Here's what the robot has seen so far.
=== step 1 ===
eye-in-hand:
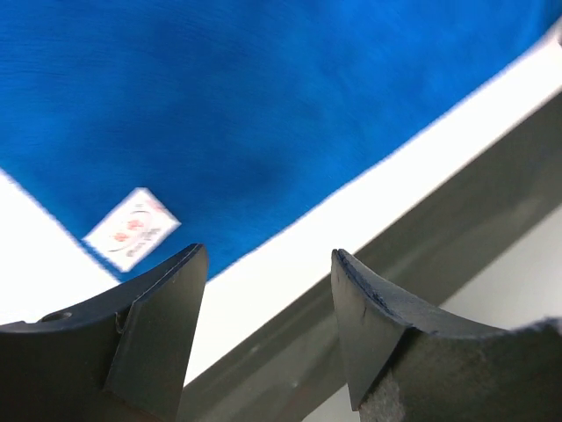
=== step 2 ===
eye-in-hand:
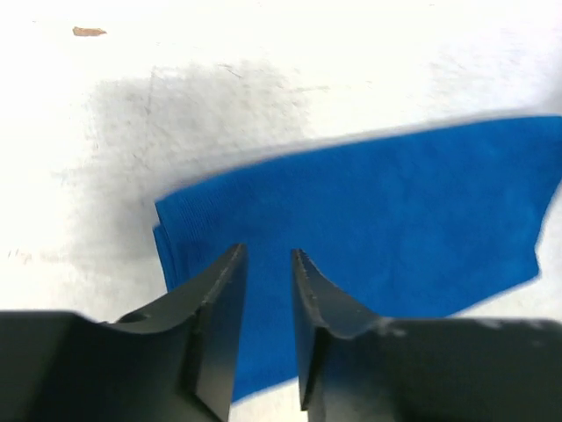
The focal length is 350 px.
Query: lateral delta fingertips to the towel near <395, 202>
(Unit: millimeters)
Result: right: 81 millimeters
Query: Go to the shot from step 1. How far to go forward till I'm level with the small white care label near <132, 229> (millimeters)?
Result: 18 millimeters
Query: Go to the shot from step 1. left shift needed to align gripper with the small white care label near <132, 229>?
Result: yes
